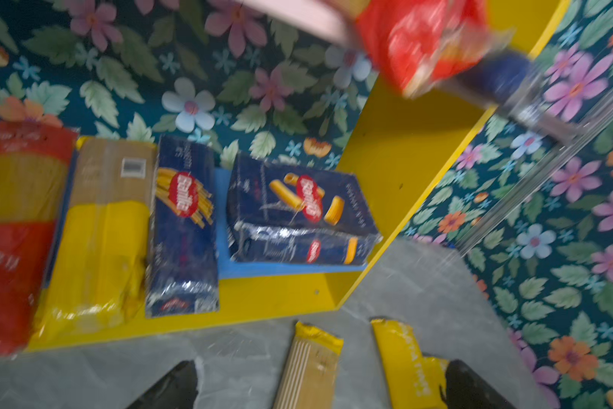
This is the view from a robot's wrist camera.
**Suppose the picture is rotated 360 degrees. Which side of the gripper would the red-ended pack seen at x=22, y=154 then be on, left or right?**
Left.

**A puck slides from the red-ended pack horizontally toward the left border of the image. Will it go over the image's central vertical line?**
No.

